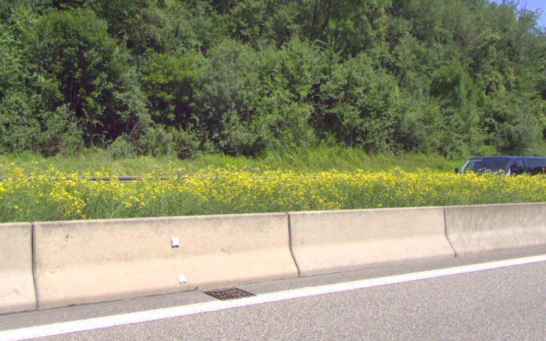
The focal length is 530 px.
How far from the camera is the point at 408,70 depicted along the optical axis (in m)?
71.1

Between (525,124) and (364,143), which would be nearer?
(364,143)

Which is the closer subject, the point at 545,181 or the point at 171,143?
the point at 545,181

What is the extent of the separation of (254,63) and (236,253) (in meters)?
39.0

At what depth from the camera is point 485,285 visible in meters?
7.14

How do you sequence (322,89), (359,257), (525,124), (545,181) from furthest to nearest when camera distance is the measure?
1. (525,124)
2. (322,89)
3. (545,181)
4. (359,257)

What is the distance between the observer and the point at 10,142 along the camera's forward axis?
30902 millimetres

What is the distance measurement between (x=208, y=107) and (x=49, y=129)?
40.8 ft

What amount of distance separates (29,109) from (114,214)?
2978 centimetres

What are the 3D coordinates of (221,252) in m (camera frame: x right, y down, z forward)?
(-0.66, 0.99, 6.67)

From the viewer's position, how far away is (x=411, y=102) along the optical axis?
5918 cm

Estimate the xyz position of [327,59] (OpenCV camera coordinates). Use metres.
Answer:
(4.56, -9.30, 47.76)

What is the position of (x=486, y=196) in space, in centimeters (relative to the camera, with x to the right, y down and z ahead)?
(405, 49, 1117)

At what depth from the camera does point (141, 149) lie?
3620cm

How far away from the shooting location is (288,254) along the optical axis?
288 inches

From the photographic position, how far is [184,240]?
20.8 ft

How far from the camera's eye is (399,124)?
53.2m

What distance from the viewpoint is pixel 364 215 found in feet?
27.8

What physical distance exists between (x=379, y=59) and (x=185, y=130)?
38523mm

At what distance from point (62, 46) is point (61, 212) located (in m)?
29.1

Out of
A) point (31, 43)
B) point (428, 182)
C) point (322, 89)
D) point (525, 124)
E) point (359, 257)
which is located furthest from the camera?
point (525, 124)

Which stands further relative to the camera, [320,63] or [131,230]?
[320,63]

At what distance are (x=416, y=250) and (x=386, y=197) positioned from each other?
1.02 meters
